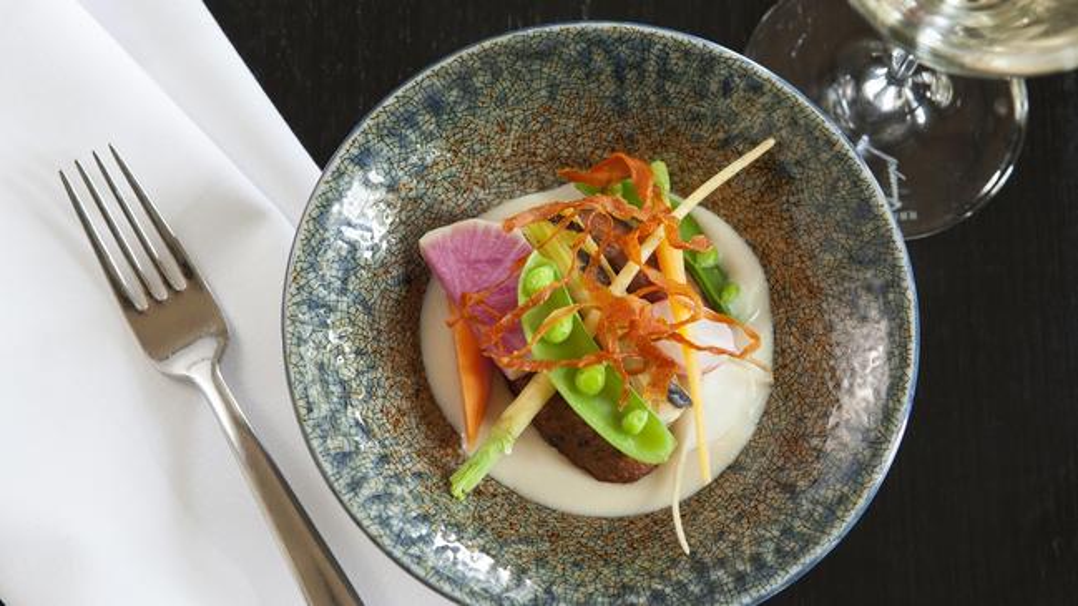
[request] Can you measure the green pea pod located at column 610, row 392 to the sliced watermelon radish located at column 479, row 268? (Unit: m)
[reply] 0.052
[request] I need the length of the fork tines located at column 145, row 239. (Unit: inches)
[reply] 1.8
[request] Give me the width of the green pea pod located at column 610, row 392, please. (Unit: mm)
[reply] 15
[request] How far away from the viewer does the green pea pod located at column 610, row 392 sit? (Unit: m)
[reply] 0.523
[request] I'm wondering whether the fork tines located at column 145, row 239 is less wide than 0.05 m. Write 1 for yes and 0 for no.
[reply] 1
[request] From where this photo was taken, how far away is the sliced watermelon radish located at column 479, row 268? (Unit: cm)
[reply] 53.5
